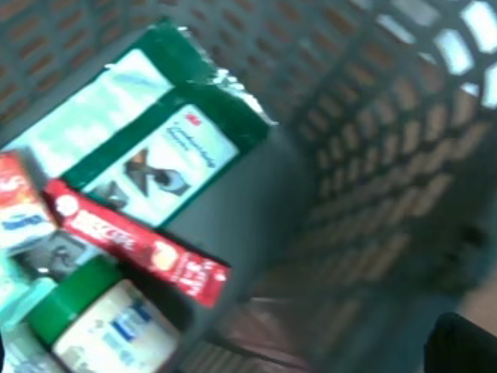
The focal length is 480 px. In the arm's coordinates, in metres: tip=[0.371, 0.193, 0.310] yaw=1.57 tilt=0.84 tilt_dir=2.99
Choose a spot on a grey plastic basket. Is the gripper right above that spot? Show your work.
Grey plastic basket: at (407, 18)
Spot straight below the gripper: (154, 348)
Error right in the picture ~ 0.128 m
Error up in the picture ~ 0.176 m
Picture right, in the arm's axes = (cos(yaw), sin(yaw)) = (cos(1.57), sin(1.57)) = (0.001, 1.000)
Picture up, in the arm's axes = (-sin(yaw), cos(yaw)) = (-1.000, 0.001)
Move = error right * picture right + error up * picture up = 0.128 * (0.001, 1.000) + 0.176 * (-1.000, 0.001) = (-0.176, 0.128) m
Goal = tip + move = (0.371, 0.193) + (-0.176, 0.128) = (0.195, 0.321) m
Length of the move = sqrt((-0.176)**2 + 0.128**2) = 0.218 m
Lined up (within 0.02 m)? 0.218 >= 0.02, so no
